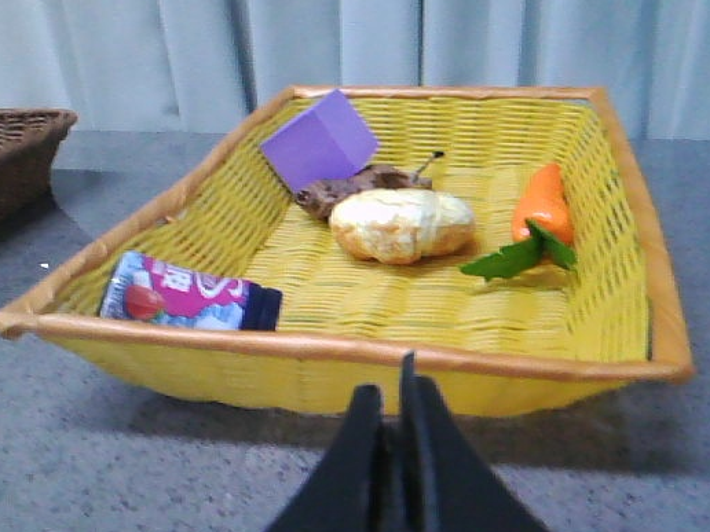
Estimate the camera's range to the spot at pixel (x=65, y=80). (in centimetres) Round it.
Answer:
81
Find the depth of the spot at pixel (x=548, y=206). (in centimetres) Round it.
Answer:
43
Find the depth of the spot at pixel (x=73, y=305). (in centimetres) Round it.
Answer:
34
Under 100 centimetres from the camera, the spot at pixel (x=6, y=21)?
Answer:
yes
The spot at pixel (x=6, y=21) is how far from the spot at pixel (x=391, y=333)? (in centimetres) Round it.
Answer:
67
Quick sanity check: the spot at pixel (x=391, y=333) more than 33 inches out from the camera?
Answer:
no
